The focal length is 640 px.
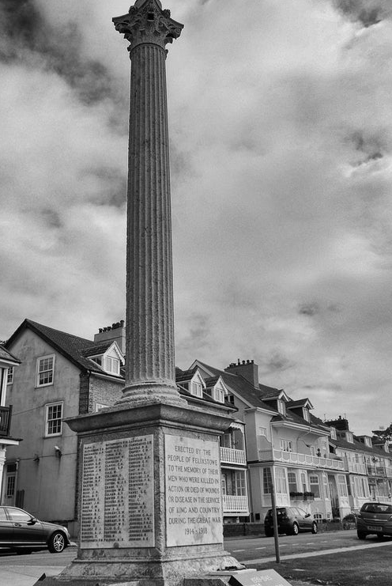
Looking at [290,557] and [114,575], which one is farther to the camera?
[290,557]

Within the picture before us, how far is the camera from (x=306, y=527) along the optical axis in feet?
112

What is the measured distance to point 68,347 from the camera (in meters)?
33.0

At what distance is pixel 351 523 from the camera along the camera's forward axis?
4413cm

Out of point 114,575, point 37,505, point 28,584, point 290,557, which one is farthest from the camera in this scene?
point 37,505

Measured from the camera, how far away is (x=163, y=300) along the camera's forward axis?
8634 mm

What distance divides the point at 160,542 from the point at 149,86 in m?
6.42

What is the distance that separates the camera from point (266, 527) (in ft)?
105

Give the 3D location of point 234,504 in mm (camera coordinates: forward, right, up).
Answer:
(38136, 2218, -12237)

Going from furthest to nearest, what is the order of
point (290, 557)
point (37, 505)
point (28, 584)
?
point (37, 505), point (290, 557), point (28, 584)

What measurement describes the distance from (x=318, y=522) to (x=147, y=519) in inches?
1288

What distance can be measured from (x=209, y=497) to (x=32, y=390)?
2630 cm

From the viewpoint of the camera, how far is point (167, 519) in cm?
703

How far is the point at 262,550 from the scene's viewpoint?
751 inches

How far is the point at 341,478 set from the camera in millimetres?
55524

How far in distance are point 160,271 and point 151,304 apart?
491mm

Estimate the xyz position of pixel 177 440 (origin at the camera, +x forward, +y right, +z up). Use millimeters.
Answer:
(7506, -217, -1691)

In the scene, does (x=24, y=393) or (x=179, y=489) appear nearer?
(x=179, y=489)

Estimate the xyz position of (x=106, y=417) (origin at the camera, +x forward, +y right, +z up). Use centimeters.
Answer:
(772, -107, -148)

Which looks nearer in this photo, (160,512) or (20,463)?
(160,512)

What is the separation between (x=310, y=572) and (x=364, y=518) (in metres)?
14.8

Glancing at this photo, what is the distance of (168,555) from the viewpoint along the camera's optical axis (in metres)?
6.89

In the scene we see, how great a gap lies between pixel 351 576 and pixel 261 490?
3140 centimetres
